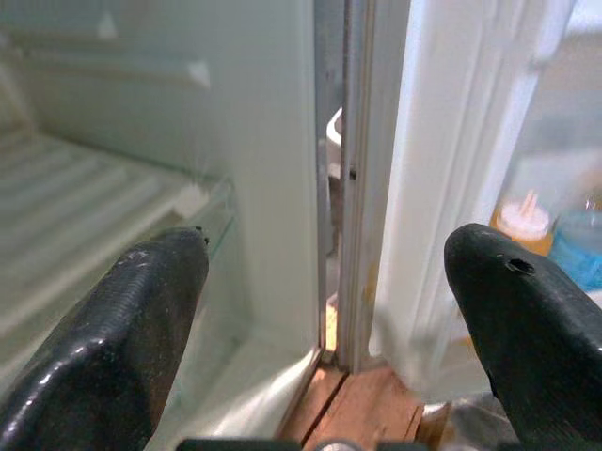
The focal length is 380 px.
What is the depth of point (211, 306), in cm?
39.6
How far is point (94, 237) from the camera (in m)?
0.25
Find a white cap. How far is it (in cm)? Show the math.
Position in the image: (523, 221)
Edge pixels: (512, 202), (533, 239)
Size in the image = sqrt((533 - 512)^2 + (239 - 202)^2) = 43 px
Real size ≈ 3.6 cm
Distance = focal length * real size / size in the image = 380 * 3.6 / 43 = 31.8 cm
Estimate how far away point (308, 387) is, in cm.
49.3
